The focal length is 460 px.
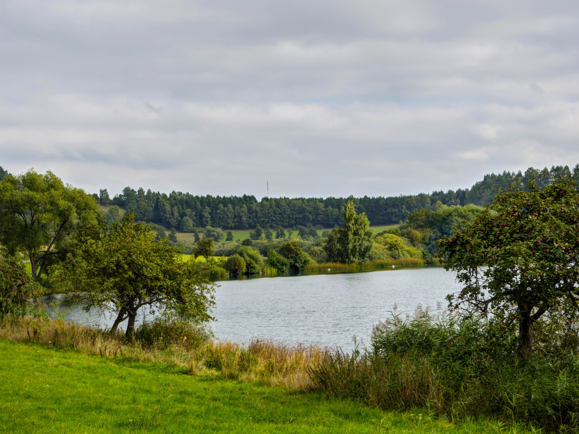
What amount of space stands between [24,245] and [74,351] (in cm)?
3543

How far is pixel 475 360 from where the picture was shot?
1191 centimetres

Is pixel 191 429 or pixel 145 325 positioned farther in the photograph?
pixel 145 325

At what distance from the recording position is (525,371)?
1075 cm

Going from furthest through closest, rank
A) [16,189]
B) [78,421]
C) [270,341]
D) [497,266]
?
[16,189] → [270,341] → [497,266] → [78,421]

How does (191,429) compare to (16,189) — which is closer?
(191,429)

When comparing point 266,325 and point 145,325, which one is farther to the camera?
point 266,325

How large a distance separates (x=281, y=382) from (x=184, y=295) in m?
8.44

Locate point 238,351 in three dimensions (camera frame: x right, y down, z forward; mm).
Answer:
(-2022, 5354, 18347)

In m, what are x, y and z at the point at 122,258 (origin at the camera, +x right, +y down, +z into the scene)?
(-7.41, 1.84, 20.29)

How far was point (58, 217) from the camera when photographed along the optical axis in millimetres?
48440

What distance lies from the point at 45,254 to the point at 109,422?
152ft

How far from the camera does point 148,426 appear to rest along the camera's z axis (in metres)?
8.82

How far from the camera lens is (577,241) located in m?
10.7

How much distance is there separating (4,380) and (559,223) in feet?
47.0

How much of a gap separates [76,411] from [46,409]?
62cm

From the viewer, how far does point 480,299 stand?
508 inches

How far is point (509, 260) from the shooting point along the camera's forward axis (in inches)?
415

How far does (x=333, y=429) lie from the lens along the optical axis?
9.05 m

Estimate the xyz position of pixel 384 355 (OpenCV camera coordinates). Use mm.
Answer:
(2795, 4110, 13837)

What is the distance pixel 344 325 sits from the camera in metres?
29.3

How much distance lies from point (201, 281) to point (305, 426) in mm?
13725

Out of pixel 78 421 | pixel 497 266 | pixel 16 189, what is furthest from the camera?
pixel 16 189
